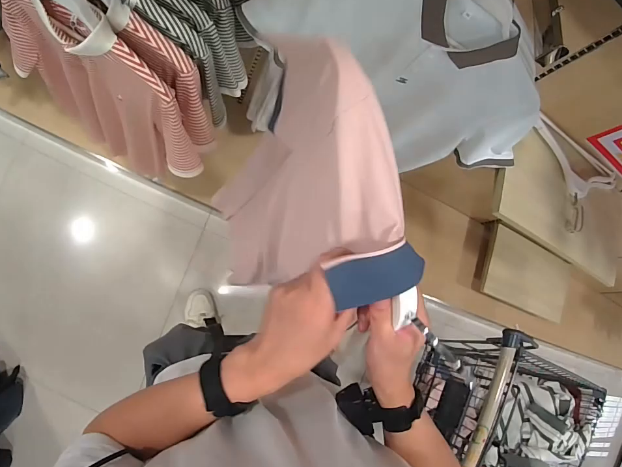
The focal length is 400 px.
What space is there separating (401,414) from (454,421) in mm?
546

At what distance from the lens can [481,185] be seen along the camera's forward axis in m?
1.611

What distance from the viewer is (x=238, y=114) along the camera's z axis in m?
1.344

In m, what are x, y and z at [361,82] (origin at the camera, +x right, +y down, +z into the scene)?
(0.046, -0.133, 0.337)

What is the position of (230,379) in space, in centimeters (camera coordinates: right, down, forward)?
(-7.2, 13.8, 35.1)

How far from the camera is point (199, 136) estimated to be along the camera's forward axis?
2.337 feet

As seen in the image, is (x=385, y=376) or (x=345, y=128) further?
(x=385, y=376)

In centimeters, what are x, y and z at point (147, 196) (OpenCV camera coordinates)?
(-56.9, -12.4, 131.3)

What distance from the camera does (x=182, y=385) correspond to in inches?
14.42

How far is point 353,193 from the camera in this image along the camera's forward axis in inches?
14.10

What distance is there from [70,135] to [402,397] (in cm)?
128.0

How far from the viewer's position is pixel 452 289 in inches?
63.41

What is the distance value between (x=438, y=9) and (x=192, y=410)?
1.909 ft

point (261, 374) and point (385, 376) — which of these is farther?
point (385, 376)

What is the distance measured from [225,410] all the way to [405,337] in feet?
0.601

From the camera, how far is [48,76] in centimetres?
73.8

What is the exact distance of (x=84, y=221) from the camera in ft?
4.039

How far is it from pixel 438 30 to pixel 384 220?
0.353m

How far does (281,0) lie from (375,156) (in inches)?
15.52

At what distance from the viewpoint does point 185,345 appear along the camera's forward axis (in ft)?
2.027
